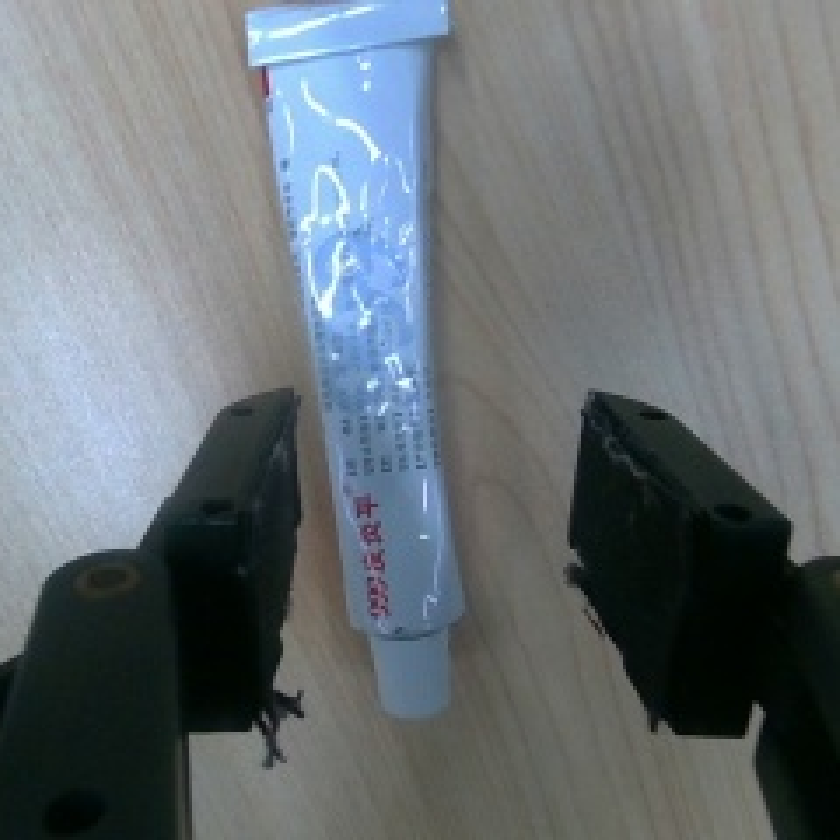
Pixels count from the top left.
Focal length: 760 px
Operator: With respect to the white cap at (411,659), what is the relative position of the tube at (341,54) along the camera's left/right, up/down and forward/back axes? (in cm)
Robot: left by 1.2, then up by 10.5, then back by 1.0
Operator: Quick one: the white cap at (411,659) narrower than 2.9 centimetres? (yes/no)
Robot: Yes.
